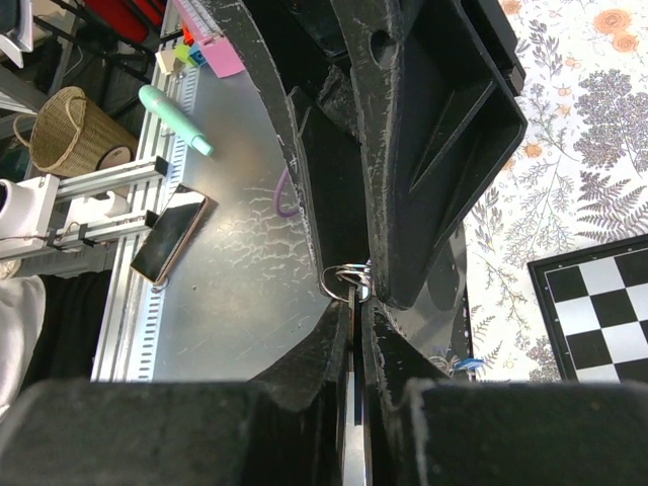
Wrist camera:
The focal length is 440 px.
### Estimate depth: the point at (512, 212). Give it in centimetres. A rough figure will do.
52 cm.

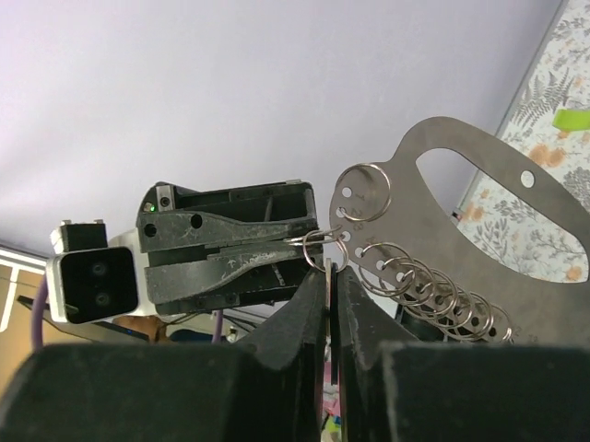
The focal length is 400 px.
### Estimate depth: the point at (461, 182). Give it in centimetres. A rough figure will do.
82 cm.

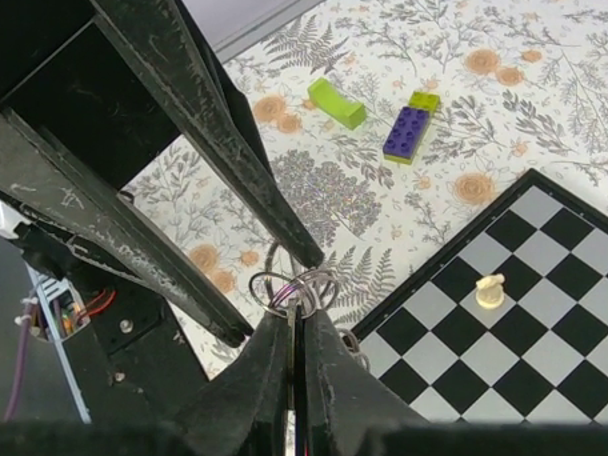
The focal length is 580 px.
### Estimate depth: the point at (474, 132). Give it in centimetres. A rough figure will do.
64 cm.

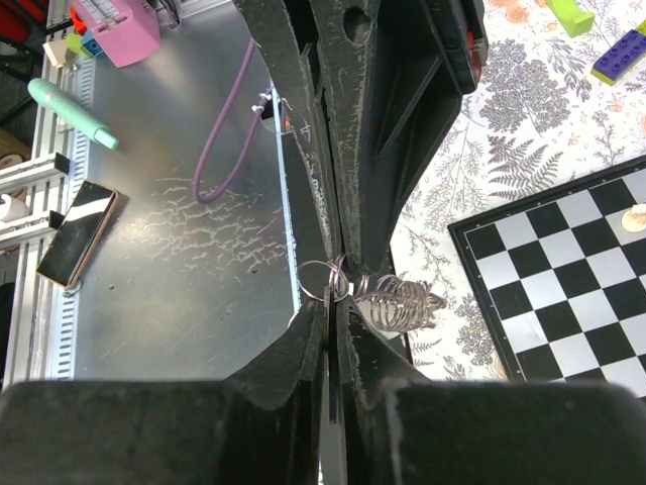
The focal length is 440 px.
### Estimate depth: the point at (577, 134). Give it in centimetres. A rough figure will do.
52 cm.

